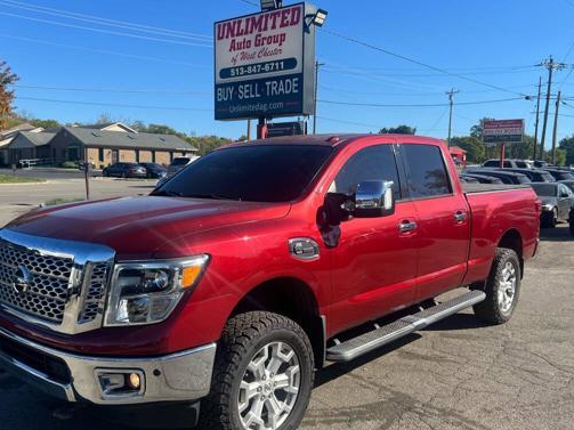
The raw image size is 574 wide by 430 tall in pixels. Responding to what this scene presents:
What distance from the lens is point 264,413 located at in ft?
11.1

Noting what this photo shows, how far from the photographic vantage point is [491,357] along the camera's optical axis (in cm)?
534

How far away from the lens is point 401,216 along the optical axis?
4507mm

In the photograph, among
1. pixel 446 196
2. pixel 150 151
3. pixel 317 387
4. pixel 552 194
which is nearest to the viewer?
pixel 317 387

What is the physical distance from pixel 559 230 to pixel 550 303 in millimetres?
10631

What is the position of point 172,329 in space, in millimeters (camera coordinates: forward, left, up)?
(2806, 586, -586)

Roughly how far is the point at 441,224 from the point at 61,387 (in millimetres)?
3440

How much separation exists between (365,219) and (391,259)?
48 centimetres

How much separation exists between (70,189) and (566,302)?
94.3ft

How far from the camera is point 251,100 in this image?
1345 cm

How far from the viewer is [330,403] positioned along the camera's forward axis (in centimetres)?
419

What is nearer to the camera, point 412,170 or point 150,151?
point 412,170

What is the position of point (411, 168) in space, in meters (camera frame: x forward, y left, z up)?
(5.01, -1.11, 0.42)

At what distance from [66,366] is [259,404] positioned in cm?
115

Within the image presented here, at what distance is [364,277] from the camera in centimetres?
410

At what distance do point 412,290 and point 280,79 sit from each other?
918cm

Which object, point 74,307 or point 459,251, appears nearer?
point 74,307

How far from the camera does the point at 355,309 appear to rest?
4.09 m

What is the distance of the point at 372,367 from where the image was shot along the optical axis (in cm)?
493

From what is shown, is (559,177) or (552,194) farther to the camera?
(559,177)

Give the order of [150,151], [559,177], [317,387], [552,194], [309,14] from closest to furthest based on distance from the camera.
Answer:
[317,387] < [309,14] < [552,194] < [559,177] < [150,151]

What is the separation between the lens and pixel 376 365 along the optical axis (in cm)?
499

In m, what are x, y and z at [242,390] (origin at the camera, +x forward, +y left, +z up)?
(3.21, 0.26, -1.02)
